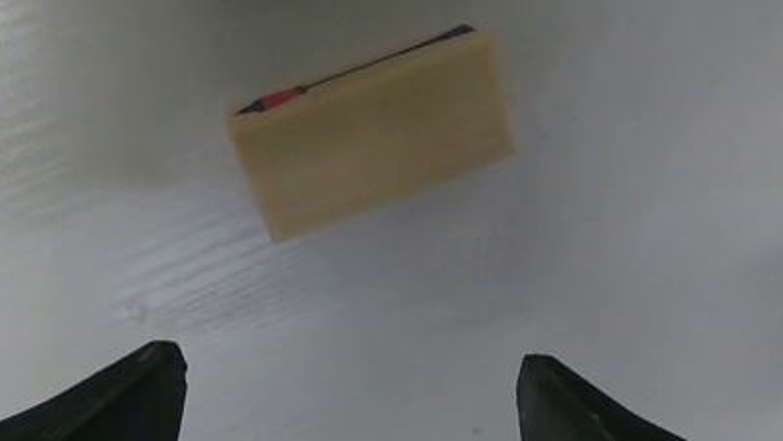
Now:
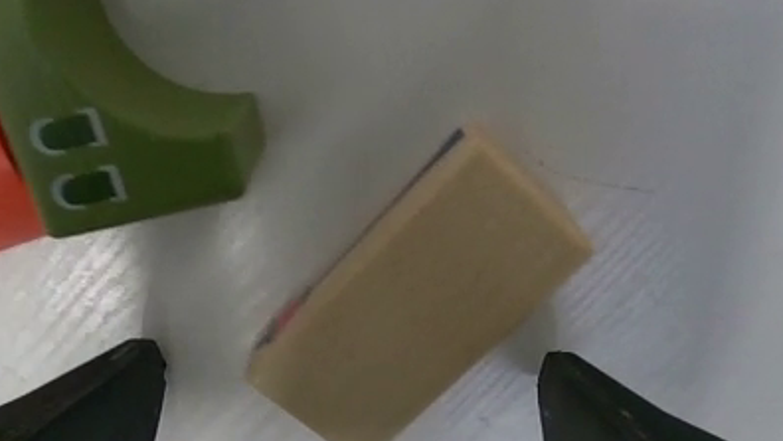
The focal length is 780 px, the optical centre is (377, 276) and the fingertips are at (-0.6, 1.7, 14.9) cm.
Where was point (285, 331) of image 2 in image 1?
[275, 110]
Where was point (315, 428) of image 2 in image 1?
[257, 194]
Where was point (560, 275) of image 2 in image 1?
[487, 158]
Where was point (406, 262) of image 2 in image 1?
[397, 98]
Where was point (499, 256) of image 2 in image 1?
[459, 125]
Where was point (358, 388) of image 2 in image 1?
[310, 178]
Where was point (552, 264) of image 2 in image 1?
[487, 147]
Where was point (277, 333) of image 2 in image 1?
[268, 108]
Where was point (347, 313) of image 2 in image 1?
[335, 116]
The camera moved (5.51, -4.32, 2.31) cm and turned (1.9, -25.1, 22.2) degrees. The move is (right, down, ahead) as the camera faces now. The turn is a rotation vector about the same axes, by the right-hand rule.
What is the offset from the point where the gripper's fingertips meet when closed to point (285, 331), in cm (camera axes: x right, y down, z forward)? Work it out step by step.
Same point in image 1: (275, 110)
Lens distortion: small
With the camera's turn undone = (275, 110) rotated by (-1.9, 25.1, -22.2) degrees = (563, 118)
Parallax in x = 563 − 285 = 278 px
Pixels from centre = 563 − 377 = 186 px
Depth = (focal length × move right − pixels from centre × move ahead) ÷ parallax = (780 × 5.51 − 186 × 2.31) ÷ 278 = (4297.8 − 429.66) ÷ 278 = 3868.14 ÷ 278 = 13.9 cm
Right of the camera = (x − centre x) × depth ÷ focal length = (285 − 377) × 13.9 ÷ 780 = -1.6 cm
Down from the camera = (y − centre y) × depth ÷ focal length = (331 − 276) × 13.9 ÷ 780 = 1.0 cm
From the fingertips = (right, down, depth) − fingertips = (-1.6, 1.0, 13.9) − (-0.6, 1.7, 14.9) = (-1.0, -0.7, -1.0) cm
Would the fingertips close on that exact spot? maybe
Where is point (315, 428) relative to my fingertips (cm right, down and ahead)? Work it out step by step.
Same point in image 1: (257, 194)
Lens distortion: small
With the camera's turn undone = (257, 194) rotated by (-1.9, 25.1, -22.2) degrees = (579, 203)
Parallax in x = 579 − 315 = 264 px
Pixels from centre = 579 − 377 = 202 px
Depth = (focal length × move right − pixels from centre × move ahead) ÷ parallax = (780 × 5.51 − 202 × 2.31) ÷ 264 = (4297.8 − 466.62) ÷ 264 = 3831.18 ÷ 264 = 14.5 cm
Right of the camera = (x − centre x) × depth ÷ focal length = (315 − 377) × 14.5 ÷ 780 = -1.2 cm
Down from the camera = (y − centre y) × depth ÷ focal length = (428 − 276) × 14.5 ÷ 780 = 2.8 cm
From the fingertips = (right, down, depth) − fingertips = (-1.2, 2.8, 14.5) − (-0.6, 1.7, 14.9) = (-0.6, 1.1, -0.4) cm
Would the fingertips close on that exact spot? yes
